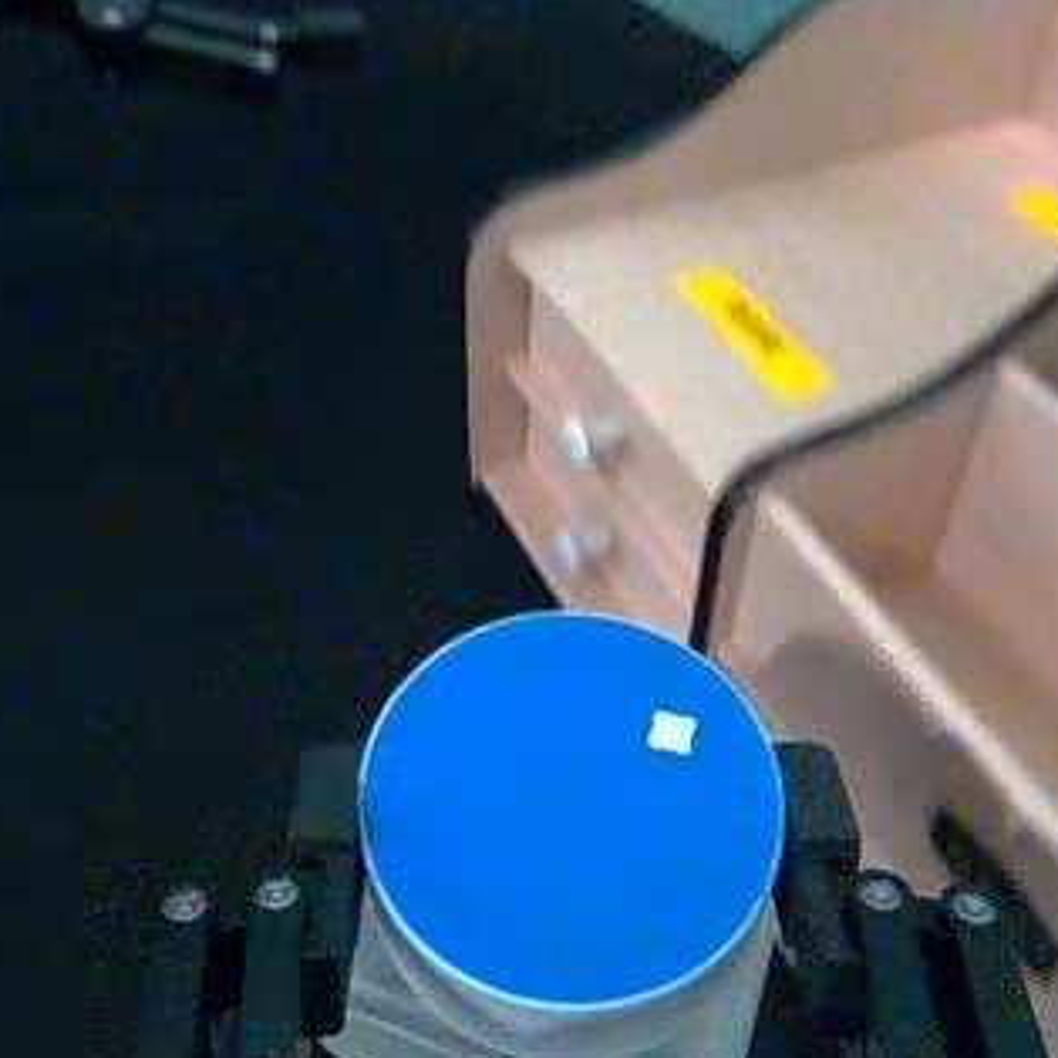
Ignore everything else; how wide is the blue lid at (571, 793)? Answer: 4.6 cm
